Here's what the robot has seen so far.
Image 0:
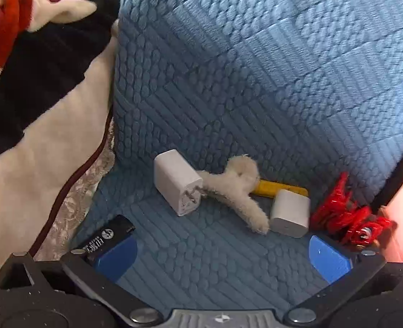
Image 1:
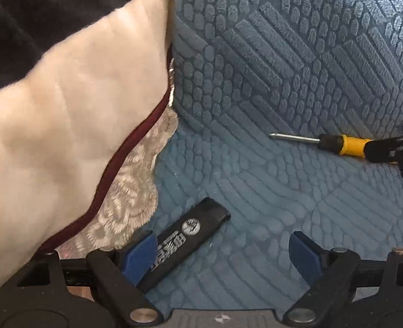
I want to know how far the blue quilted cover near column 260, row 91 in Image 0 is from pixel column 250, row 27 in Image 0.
2.6 inches
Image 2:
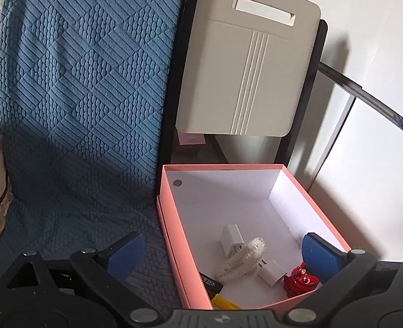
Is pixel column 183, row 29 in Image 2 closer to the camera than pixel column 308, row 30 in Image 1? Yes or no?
no
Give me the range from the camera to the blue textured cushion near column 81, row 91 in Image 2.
17.8 inches
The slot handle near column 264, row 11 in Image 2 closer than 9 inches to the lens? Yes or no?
no
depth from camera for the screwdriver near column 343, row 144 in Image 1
8.5 inches
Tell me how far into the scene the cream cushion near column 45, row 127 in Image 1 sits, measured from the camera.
3.1 inches
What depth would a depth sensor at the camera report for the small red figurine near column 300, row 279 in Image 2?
16.7 inches
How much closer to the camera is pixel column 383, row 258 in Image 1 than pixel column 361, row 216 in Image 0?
3.9 inches
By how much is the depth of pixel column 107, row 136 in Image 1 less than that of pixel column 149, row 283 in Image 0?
4.2 inches
